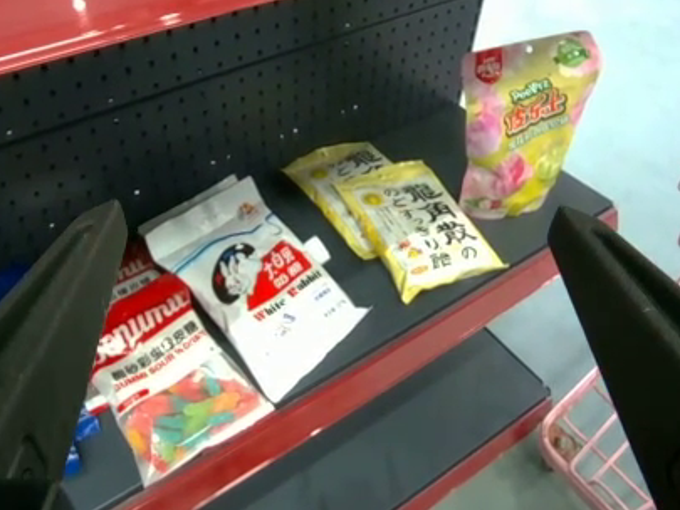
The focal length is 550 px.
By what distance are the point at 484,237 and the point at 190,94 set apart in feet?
1.25

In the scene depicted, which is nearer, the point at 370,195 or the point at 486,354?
the point at 370,195

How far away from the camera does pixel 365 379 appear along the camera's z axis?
558 mm

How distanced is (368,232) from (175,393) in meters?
0.28

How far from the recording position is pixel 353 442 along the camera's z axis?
896 mm

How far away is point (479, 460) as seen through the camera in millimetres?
919

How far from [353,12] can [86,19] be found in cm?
52.4

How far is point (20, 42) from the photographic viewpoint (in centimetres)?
17.3

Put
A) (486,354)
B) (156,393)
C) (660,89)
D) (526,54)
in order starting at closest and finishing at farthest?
(156,393), (526,54), (486,354), (660,89)

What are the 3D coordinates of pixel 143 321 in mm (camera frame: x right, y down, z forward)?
(-185, 64, 501)

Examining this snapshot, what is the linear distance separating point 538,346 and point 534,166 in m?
0.58

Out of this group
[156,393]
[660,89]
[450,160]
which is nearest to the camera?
[156,393]

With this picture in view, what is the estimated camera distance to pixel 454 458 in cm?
89.3

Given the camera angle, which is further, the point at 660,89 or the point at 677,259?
the point at 660,89

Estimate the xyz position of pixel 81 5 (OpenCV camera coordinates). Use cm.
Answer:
(-8.9, -8.6, 18.0)

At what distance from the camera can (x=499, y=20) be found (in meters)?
2.41

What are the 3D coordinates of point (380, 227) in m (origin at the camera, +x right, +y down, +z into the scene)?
(0.046, -0.031, 0.635)

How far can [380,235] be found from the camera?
0.63 metres

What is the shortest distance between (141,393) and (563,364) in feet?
2.93

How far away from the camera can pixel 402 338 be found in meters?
0.57

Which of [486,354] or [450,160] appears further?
[486,354]

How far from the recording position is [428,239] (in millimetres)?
630

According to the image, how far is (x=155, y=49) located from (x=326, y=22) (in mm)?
210
